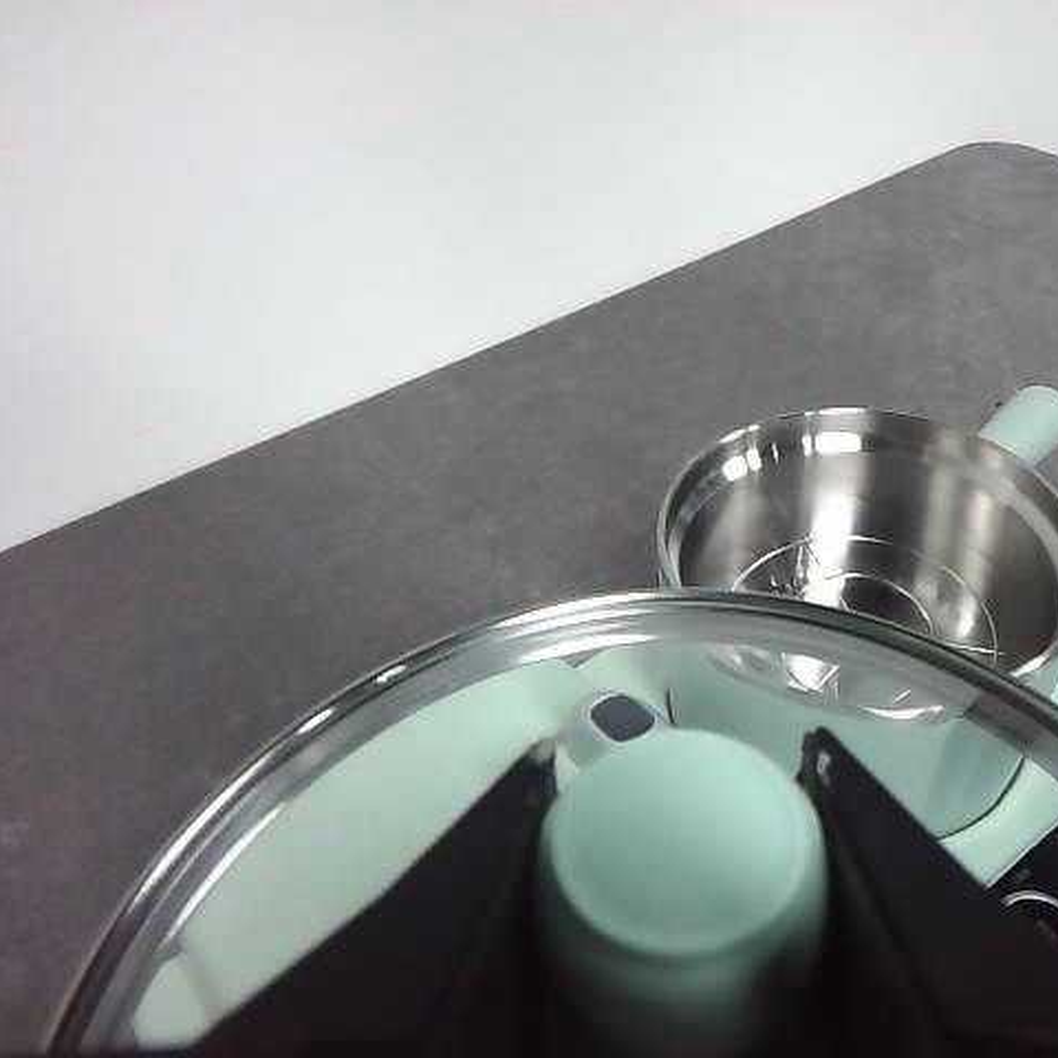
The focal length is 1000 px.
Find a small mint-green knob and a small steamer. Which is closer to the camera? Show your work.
Small mint-green knob: at (679, 884), depth ≈ 9.4 cm
Small steamer: at (873, 541), depth ≈ 43.4 cm
Compare the depths: 9.4 < 43.4
Closer to the camera: small mint-green knob
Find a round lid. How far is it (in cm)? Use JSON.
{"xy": [686, 838], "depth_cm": 9.8}
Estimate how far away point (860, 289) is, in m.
0.781
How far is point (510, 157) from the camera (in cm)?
66.5
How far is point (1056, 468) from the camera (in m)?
0.620
